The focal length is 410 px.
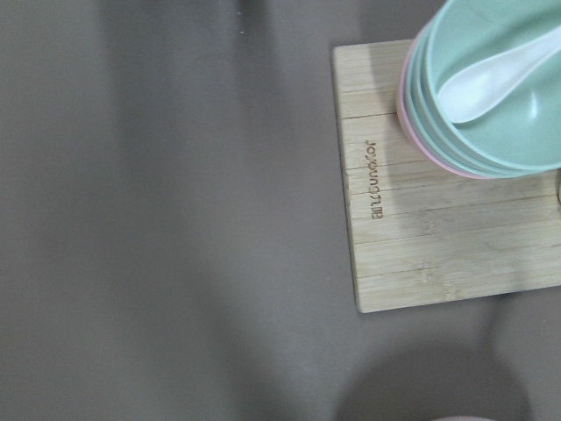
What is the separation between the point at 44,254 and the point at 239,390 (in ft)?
0.71

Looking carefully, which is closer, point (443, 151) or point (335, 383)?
point (443, 151)

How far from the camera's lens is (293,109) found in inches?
14.55

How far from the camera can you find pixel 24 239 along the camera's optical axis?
1.181ft

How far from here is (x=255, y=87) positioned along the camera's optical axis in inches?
14.44

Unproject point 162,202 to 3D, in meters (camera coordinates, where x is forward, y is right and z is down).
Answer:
(0.366, -0.107, -0.006)

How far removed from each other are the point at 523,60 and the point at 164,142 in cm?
28.9

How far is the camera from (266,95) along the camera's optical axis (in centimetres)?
36.8

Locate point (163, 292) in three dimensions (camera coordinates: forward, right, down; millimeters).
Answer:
(369, -108, 76)

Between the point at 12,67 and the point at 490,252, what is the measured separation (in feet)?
1.50

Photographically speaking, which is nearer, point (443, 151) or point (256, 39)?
point (443, 151)

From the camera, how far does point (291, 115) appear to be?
0.37 meters

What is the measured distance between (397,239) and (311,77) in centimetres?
16.6

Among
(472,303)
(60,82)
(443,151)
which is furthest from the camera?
(472,303)

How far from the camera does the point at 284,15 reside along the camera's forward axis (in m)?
0.37

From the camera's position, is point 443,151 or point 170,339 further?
point 170,339

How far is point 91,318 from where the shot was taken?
0.37m

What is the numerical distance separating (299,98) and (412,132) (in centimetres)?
11.5

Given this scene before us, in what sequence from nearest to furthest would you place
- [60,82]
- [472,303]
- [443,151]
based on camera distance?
[443,151] < [60,82] < [472,303]

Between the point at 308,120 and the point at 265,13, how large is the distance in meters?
0.10

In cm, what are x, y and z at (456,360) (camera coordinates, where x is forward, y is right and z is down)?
(38.9, 16.8, 14.5)

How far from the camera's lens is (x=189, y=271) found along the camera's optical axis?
370 mm

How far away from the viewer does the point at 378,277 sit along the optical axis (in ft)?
1.20
